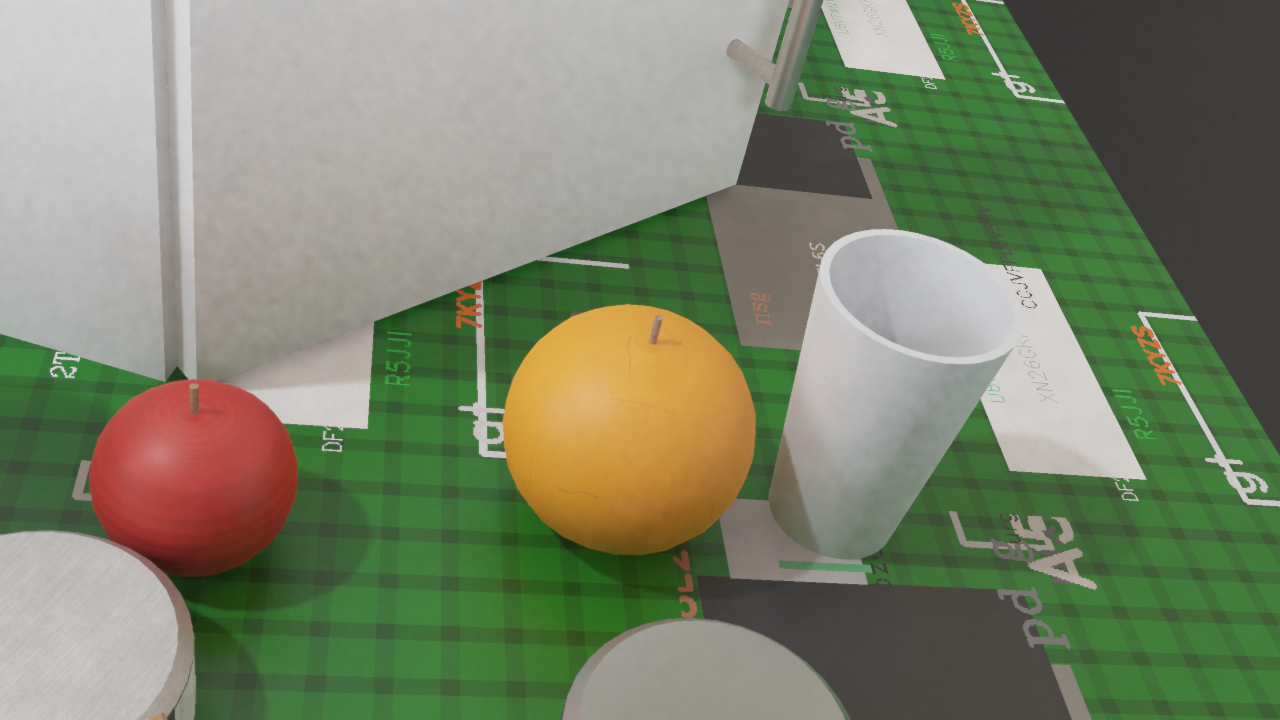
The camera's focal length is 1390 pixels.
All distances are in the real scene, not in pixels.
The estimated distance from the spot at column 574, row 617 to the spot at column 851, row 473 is 10.1 cm.
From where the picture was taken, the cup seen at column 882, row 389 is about 42.5 cm away.
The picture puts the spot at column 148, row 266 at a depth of 45.4 cm.
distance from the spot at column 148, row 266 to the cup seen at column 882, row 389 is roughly 24.0 cm
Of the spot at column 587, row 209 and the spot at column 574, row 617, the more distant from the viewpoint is the spot at column 587, row 209.
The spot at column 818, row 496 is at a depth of 46.8 cm.
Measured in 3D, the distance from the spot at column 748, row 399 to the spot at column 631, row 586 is 7.3 cm.
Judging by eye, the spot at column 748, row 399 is 44.7 cm from the camera.
